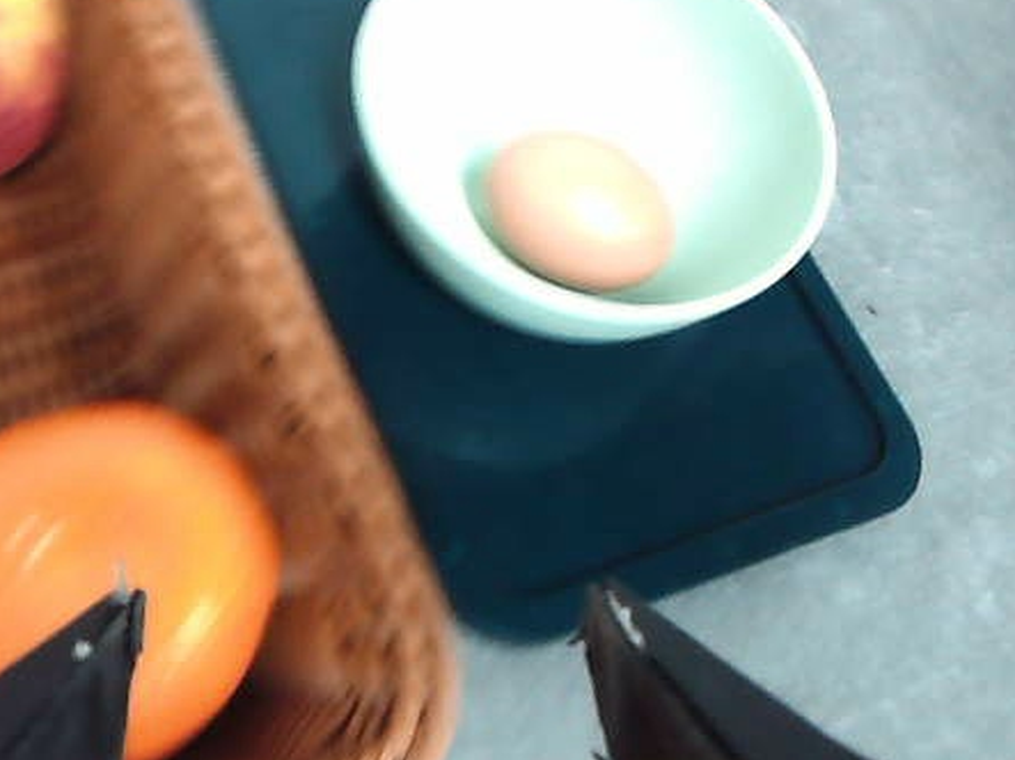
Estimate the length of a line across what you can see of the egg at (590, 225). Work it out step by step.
Actual size ≈ 6.0 cm
Endpoints: (508, 144), (643, 278)
Size in pixels = √((643 − 508)² + (278 − 144)²) = 190 px
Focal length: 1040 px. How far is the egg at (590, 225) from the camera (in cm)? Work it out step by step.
Distance = focal length × actual size ÷ size in pixels = 1040 × 6.0 ÷ 190 = 32.8 cm
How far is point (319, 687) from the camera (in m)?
0.237
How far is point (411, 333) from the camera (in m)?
0.318
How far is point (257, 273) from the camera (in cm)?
24.6
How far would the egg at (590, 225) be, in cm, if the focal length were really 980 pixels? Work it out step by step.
Distance = focal length × actual size ÷ size in pixels = 980 × 6.0 ÷ 190 = 30.9 cm
